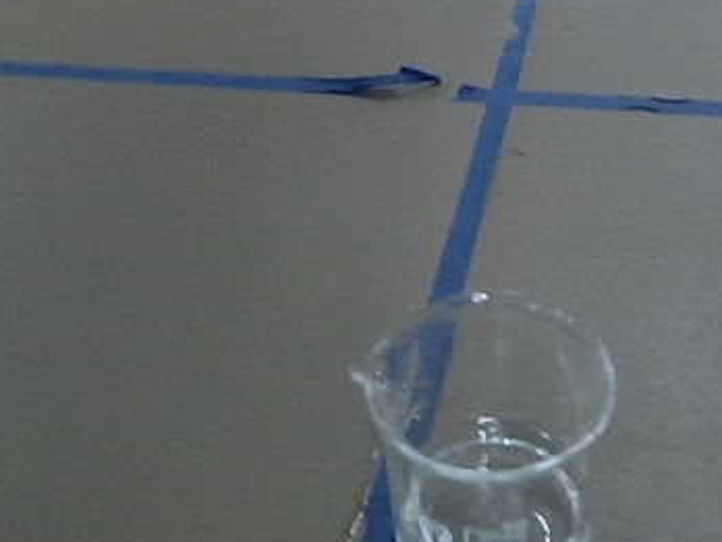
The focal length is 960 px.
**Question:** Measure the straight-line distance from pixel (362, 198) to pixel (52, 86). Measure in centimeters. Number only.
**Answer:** 15.8

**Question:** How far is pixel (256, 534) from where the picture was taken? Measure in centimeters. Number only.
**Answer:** 24.1

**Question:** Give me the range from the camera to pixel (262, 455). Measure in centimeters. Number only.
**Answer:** 25.9

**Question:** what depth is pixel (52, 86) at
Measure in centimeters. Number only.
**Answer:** 41.4

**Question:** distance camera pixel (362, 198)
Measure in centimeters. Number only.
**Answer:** 33.6

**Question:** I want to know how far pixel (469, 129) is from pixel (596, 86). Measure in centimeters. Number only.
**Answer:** 5.7

